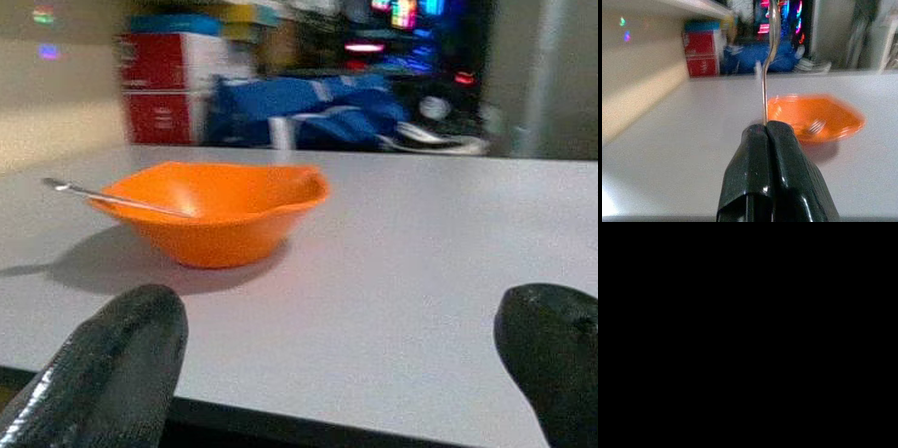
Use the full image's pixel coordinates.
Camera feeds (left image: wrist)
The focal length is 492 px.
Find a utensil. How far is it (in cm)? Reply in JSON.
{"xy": [100, 197], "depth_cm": 37.0}
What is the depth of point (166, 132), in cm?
97.9
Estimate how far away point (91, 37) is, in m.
0.885
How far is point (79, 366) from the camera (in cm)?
6.4
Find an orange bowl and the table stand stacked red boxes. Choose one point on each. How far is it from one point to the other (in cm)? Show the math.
Orange bowl: pixel (221, 208), depth ≈ 45.8 cm
Table stand stacked red boxes: pixel (169, 99), depth ≈ 95.5 cm
Difference across the image ≈ 33.1 cm
Depth difference = 95.5 - 45.8 = 49.7 cm
Straight-line distance = sqrt(difference across the image^2 + depth difference^2) = sqrt(33.1^2 + 49.7^2) = 59.7 cm
